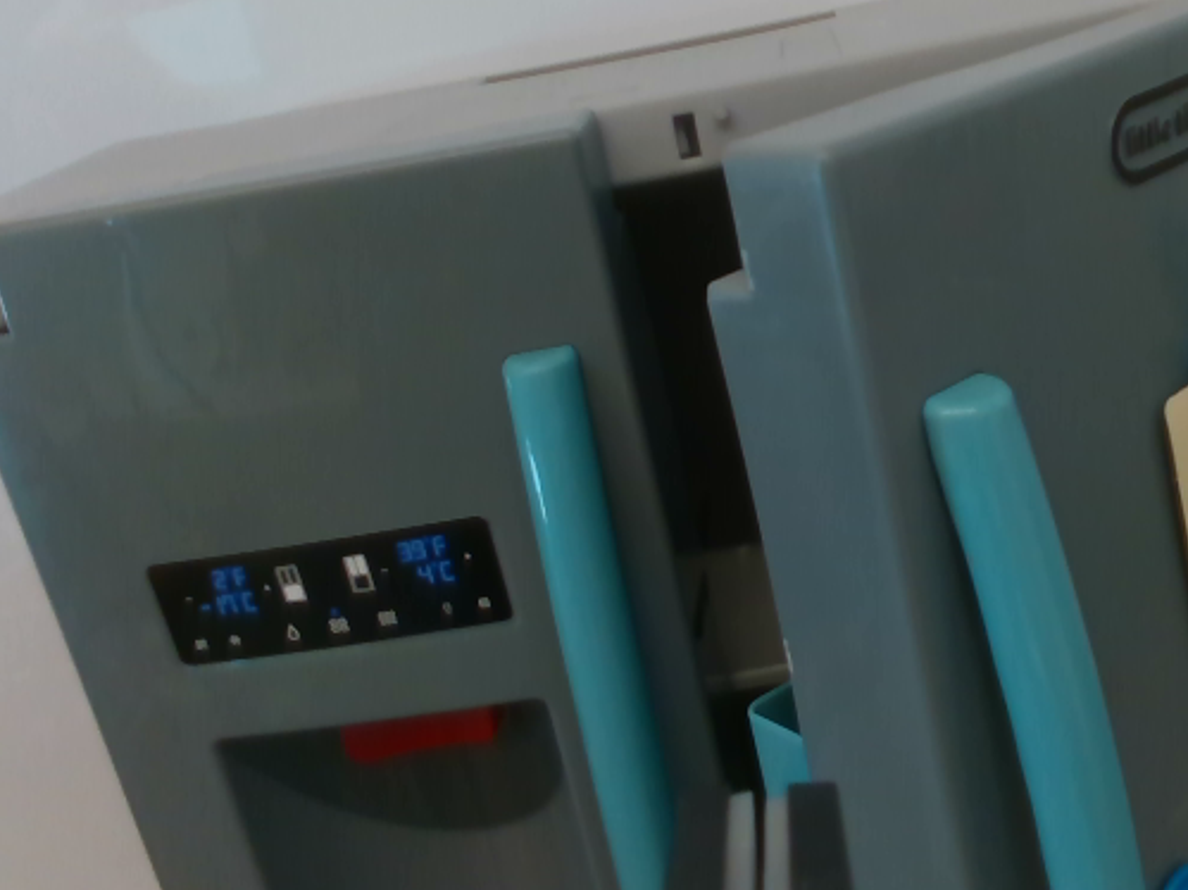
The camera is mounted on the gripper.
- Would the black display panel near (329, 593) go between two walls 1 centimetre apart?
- nope
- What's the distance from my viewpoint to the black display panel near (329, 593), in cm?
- The camera is 36.1 centimetres from the black display panel near (329, 593).
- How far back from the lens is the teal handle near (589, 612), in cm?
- It's about 34.4 centimetres away.
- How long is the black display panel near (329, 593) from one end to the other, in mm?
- Looks like 84 millimetres.
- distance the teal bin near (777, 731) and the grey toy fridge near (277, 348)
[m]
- Approximately 0.148 metres.
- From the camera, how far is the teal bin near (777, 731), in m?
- About 0.320 metres.
